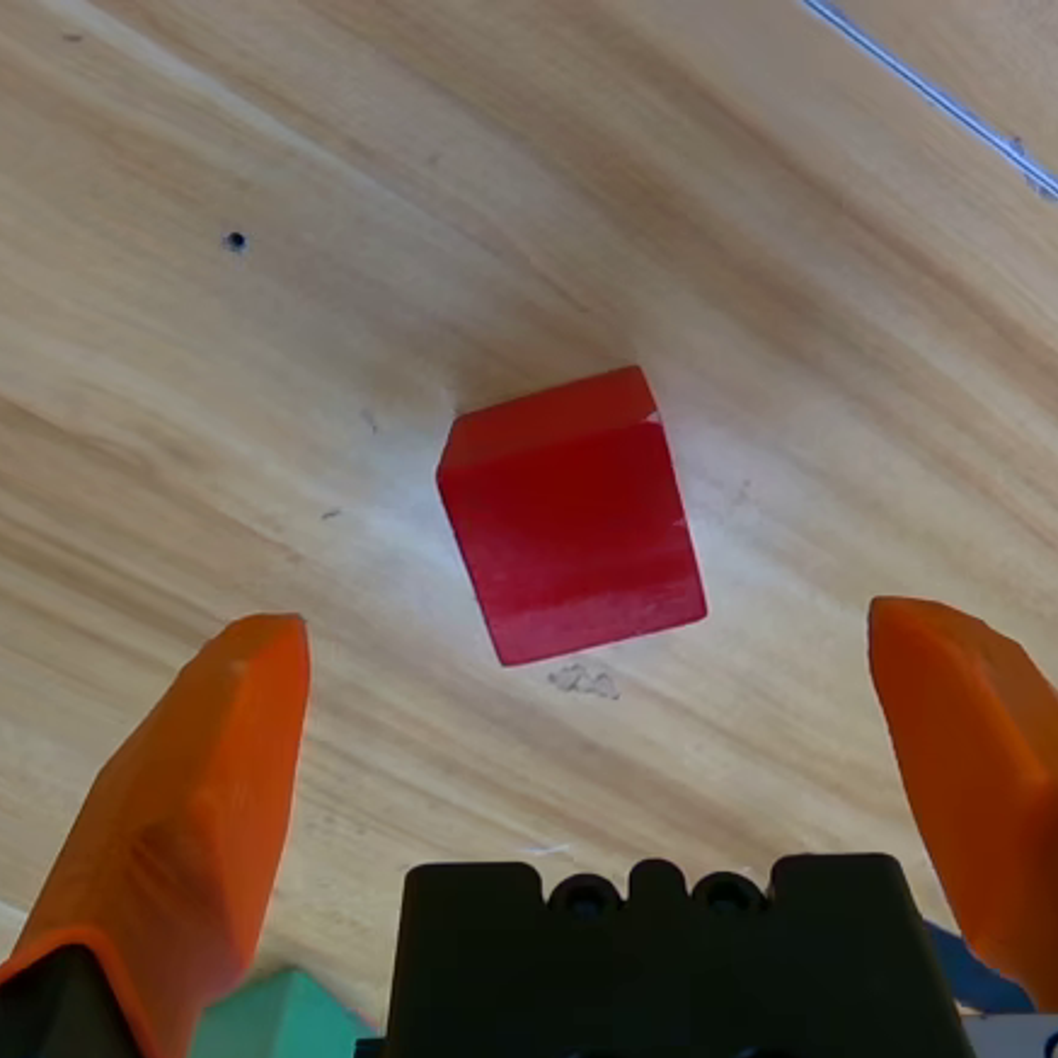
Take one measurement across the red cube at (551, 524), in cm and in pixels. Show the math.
True span ~ 3.9 cm
Endpoints: (460, 551), (676, 489)
Span in pixels = sqrt((676 - 460)**2 + (551 - 489)**2) = 225 px
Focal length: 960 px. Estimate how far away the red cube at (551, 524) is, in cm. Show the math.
Depth = focal length * true span / span in pixels = 960 * 3.9 / 225 = 16.6 cm
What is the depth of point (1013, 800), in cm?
9.6
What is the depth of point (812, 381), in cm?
19.5
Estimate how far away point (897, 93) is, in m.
0.172
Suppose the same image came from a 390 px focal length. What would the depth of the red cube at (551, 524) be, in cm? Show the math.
Depth = focal length * true span / span in pixels = 390 * 3.9 / 225 = 6.8 cm
